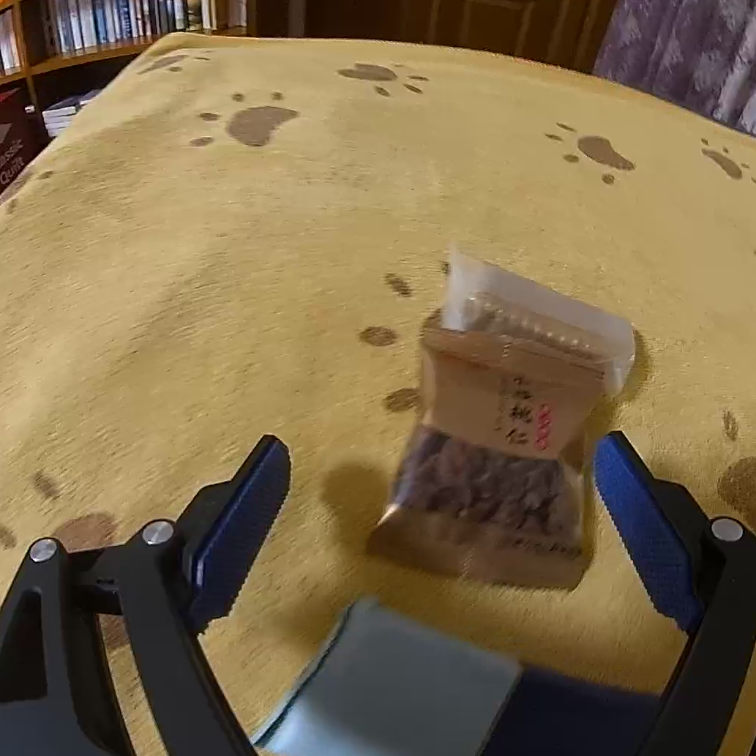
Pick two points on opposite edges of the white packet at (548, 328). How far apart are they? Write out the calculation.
Physical size ≈ 7.8 cm
Edge pixels: (447, 286), (632, 363)
Size in pixels = √((632 − 447)² + (363 − 286)²) = 200 px
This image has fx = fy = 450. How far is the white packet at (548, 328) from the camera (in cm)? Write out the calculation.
Depth = focal length × physical size / size in pixels = 450 × 7.8 / 200 = 17.6 cm
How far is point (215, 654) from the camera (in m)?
0.088
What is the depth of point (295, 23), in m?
1.015
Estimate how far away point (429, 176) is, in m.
0.230
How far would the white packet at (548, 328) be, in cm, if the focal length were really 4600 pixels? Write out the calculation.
Depth = focal length × physical size / size in pixels = 4600 × 7.8 / 200 = 179.4 cm
